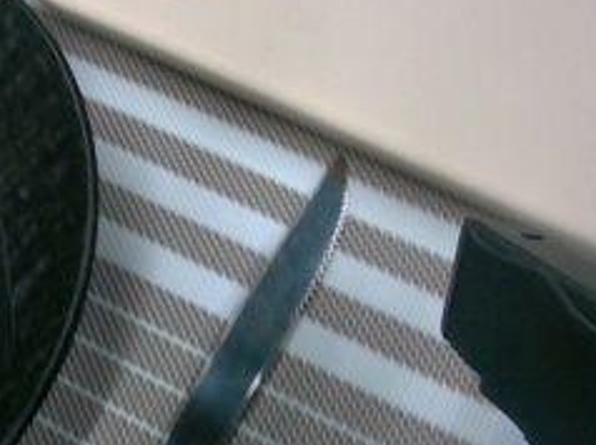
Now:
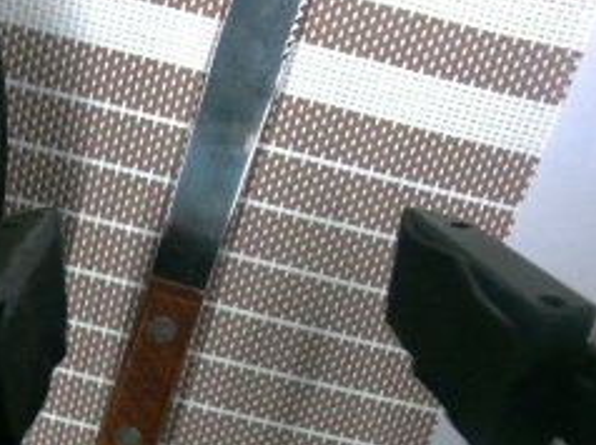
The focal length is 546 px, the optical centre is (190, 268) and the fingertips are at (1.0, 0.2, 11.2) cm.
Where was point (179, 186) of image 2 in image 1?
[190, 400]
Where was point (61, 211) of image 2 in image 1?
[93, 397]
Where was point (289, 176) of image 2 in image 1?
[277, 414]
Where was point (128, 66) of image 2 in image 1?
[177, 306]
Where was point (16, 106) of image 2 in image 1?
[87, 313]
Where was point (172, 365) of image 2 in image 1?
out of view
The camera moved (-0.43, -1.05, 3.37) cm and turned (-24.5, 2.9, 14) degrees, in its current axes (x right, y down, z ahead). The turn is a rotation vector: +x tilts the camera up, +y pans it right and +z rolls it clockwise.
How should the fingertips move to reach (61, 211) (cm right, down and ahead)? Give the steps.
Match in image 1: (93, 397)
Lens distortion: small, but the shift is too small to rely on once the turn is undone
Depth by eye ~ 12.7 cm
Right of the camera = (x - centre x) * depth / focal length = (61 - 190) * 12.7 / 546 = -3.0 cm
Down from the camera = (y - centre y) * depth / focal length = (211 - 268) * 12.7 / 546 = -1.3 cm
From the fingertips = (right, down, depth) - fingertips = (-3.0, -1.3, 12.7) - (1.0, 0.2, 11.2) = (-4.0, -1.5, 1.5) cm
Would closing now pinch that exact spot? no
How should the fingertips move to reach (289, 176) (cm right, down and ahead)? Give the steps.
Match in image 1: (277, 414)
Lens distortion: small
Without the rotation = (277, 414) rotated by (24.5, -2.9, -14) degrees = (251, 157)
Parallax in x = 251 - 289 = -38 px
Pixels from centre = 251 - 190 = 61 px
Depth = (focal length * move right - pixels from centre * move ahead) / parallax = (546 * (-0.43) - 61 * 3.37) / (-38) = (-234.78 - 205.57) / (-38) = -440.35 / (-38) = 11.6 cm
Right of the camera = (x - centre x) * depth / focal length = (289 - 190) * 11.6 / 546 = 2.1 cm
Down from the camera = (y - centre y) * depth / focal length = (176 - 268) * 11.6 / 546 = -2.0 cm
From the fingertips = (right, down, depth) - fingertips = (2.1, -2.0, 11.6) - (1.0, 0.2, 11.2) = (1.1, -2.2, 0.4) cm
Would closing now pinch that exact spot? no
